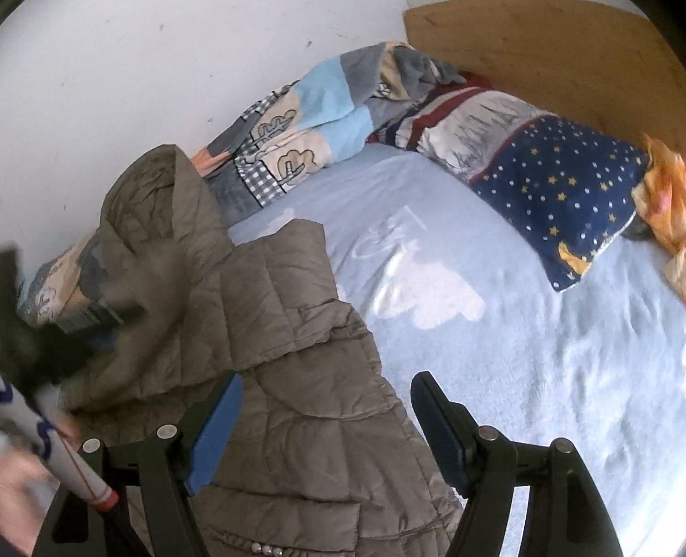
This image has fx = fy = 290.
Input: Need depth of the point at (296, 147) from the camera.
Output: roughly 0.545 metres
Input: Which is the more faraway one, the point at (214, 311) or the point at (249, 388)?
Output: the point at (214, 311)
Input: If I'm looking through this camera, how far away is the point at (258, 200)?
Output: roughly 0.562 metres
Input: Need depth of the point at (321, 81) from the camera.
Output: roughly 0.527 metres
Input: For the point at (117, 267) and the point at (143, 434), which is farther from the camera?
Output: the point at (117, 267)
